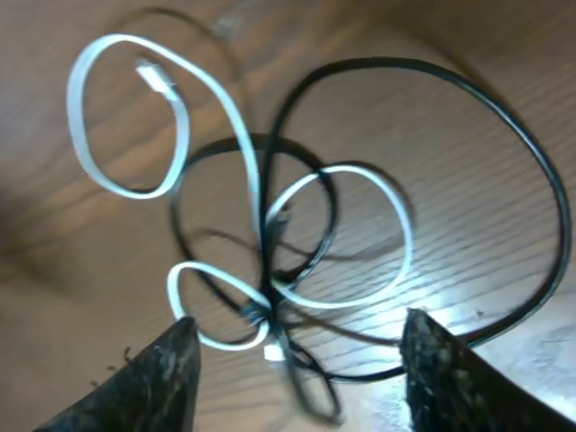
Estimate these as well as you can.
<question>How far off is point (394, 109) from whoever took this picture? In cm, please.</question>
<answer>About 19.3 centimetres from the camera.</answer>
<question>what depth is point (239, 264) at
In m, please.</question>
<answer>Roughly 0.248 metres.</answer>
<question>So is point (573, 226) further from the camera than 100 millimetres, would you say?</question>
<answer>yep</answer>
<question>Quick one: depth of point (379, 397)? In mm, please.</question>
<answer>About 237 millimetres.</answer>
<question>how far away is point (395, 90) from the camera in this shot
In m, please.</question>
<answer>Estimated at 0.190 metres.</answer>
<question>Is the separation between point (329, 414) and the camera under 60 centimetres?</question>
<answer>yep</answer>
